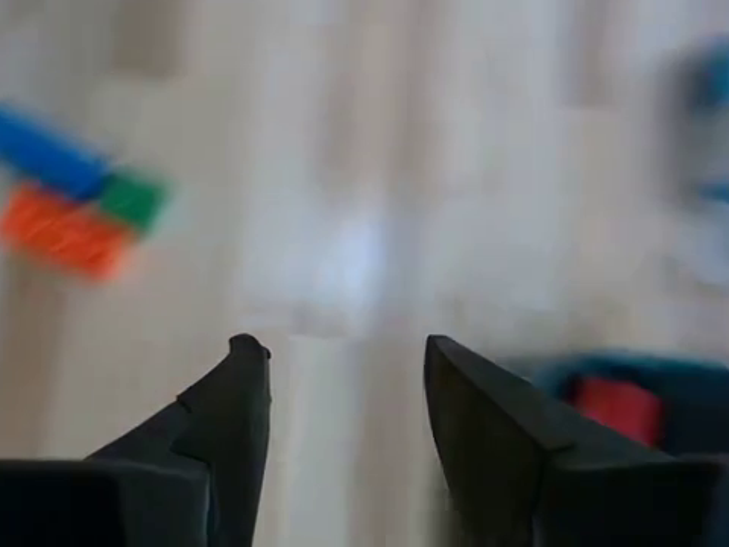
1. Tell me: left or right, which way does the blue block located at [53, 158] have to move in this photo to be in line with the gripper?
right
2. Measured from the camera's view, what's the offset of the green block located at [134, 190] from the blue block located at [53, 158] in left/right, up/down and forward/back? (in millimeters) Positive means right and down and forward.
+37, +14, +15
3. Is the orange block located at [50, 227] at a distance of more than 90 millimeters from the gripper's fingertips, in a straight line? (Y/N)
Y
